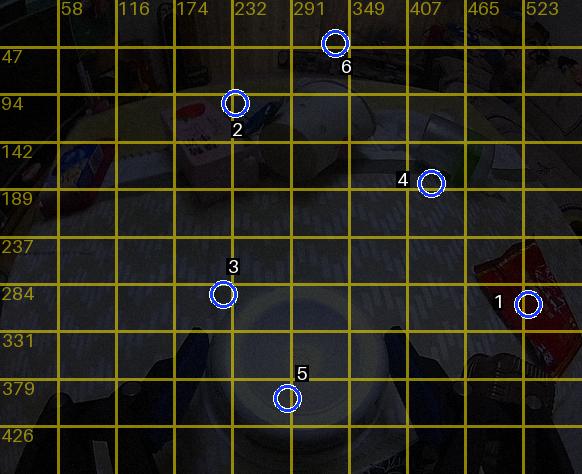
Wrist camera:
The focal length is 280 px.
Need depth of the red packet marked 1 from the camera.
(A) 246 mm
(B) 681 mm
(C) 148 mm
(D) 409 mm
(C) 148 mm
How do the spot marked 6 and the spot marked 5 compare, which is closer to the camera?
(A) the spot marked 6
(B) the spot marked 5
(B) the spot marked 5
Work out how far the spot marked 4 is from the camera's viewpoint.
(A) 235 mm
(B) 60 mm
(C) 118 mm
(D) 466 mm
(A) 235 mm
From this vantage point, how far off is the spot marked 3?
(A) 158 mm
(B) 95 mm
(A) 158 mm
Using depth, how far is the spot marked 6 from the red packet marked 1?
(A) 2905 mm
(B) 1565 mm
(A) 2905 mm
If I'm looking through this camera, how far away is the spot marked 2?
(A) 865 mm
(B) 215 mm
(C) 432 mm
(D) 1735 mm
(B) 215 mm
